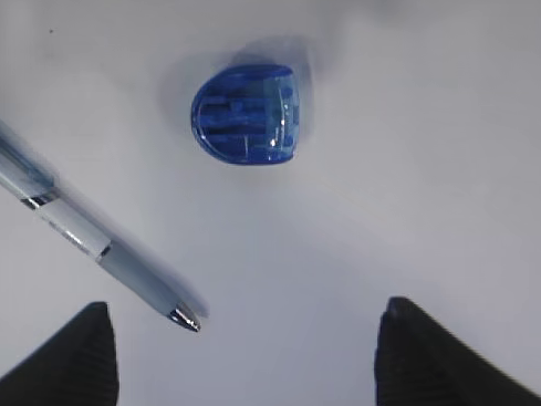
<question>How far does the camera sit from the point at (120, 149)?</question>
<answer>22.6 centimeters</answer>
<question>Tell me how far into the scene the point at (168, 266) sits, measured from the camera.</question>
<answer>24.2 centimeters</answer>
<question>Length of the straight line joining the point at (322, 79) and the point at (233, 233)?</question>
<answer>7.5 centimeters</answer>
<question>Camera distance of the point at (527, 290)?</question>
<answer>23.2 centimeters</answer>
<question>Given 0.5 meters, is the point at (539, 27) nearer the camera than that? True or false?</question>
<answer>true</answer>
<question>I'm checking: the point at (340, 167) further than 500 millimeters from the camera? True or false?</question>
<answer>false</answer>
